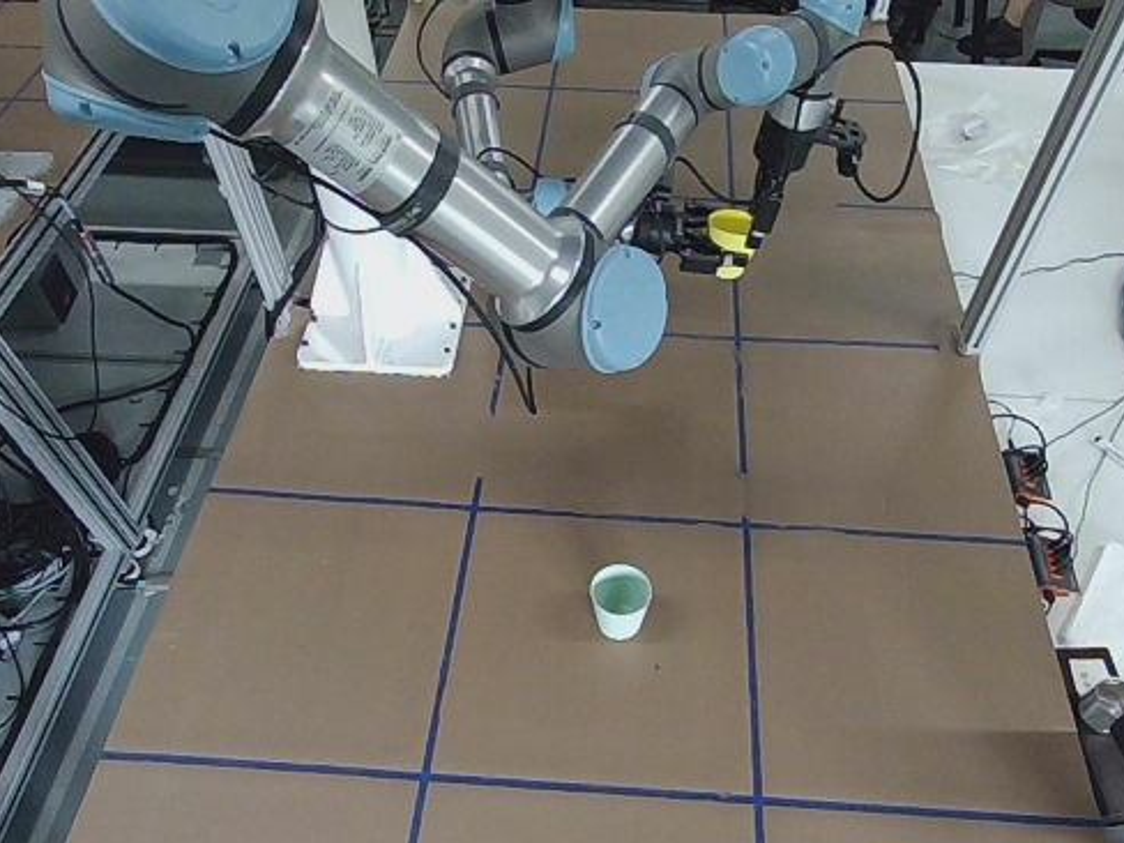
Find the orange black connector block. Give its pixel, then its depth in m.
(1049, 535), 1.297 m
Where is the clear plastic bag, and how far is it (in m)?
(966, 137), 1.961 m
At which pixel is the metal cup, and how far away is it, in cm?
(1106, 699), 109.6 cm
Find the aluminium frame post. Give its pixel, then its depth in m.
(1113, 38), 1.016 m
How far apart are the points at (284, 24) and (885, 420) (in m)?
1.050
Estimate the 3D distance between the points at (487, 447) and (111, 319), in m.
1.878
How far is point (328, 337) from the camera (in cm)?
144.0
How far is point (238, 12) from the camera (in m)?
0.545
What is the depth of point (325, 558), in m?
1.201
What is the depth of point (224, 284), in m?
2.613
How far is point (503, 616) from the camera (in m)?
1.151
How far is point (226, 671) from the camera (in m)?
1.102
